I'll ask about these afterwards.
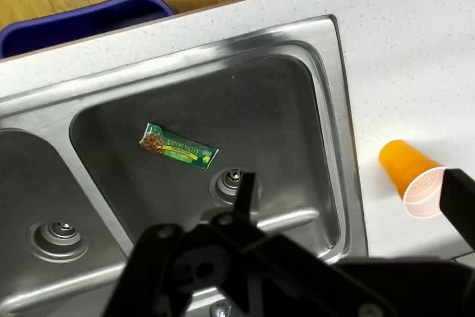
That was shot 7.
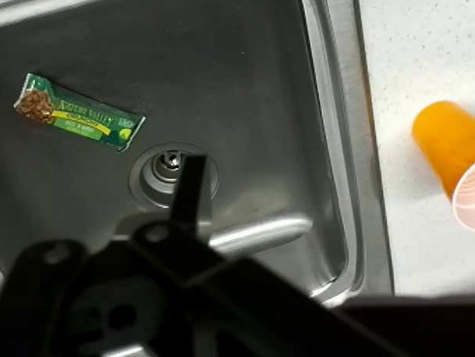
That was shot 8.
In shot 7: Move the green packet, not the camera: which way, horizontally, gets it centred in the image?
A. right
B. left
A
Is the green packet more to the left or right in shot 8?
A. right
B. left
B
